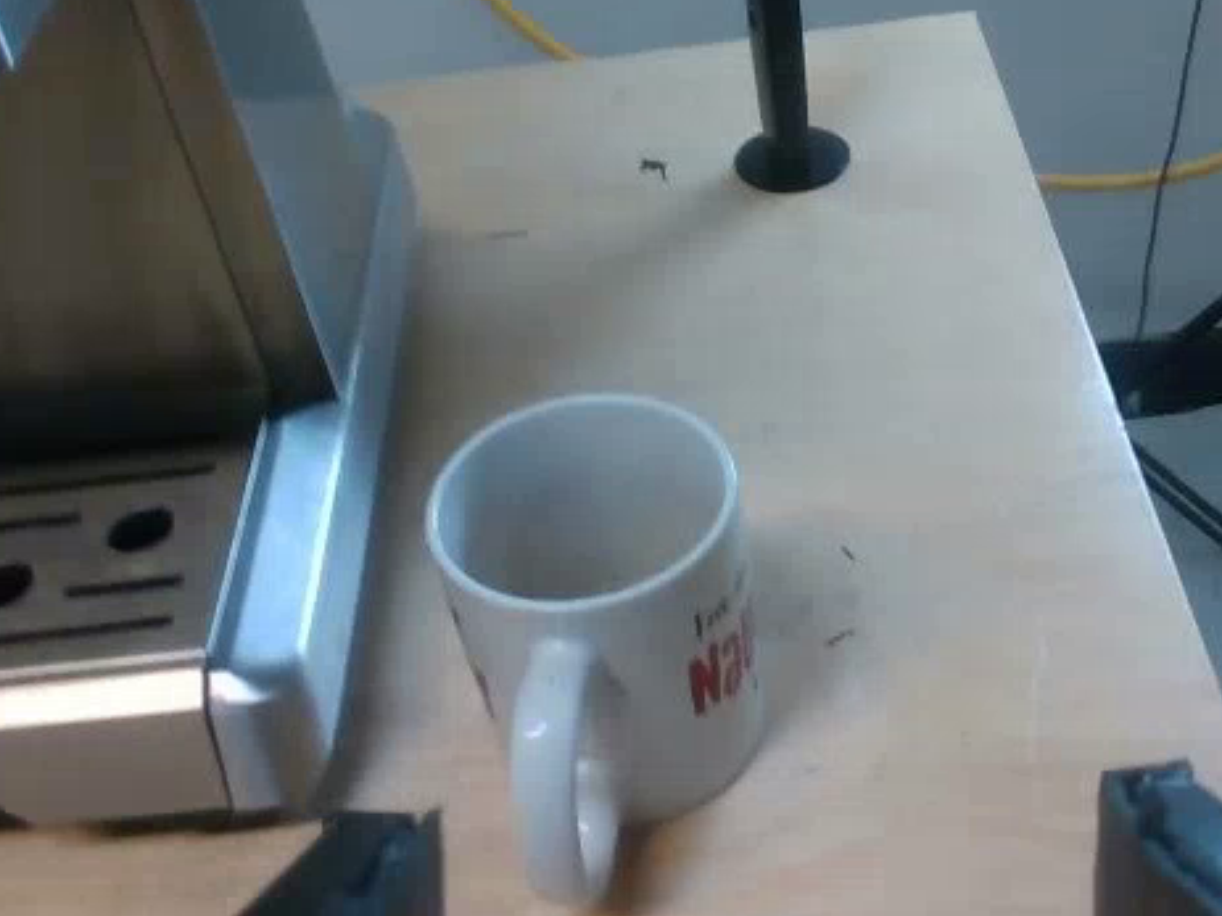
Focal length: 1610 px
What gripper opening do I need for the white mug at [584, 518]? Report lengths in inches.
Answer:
2.9 in
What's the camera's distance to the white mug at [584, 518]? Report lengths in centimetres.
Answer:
Estimated at 47.0 cm.
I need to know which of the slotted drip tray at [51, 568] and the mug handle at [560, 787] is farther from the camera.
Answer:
I think the slotted drip tray.
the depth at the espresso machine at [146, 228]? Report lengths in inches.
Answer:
The camera is 18.9 in from the espresso machine at [146, 228].
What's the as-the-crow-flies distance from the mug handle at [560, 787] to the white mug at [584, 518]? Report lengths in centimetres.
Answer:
My estimate is 10.7 cm.
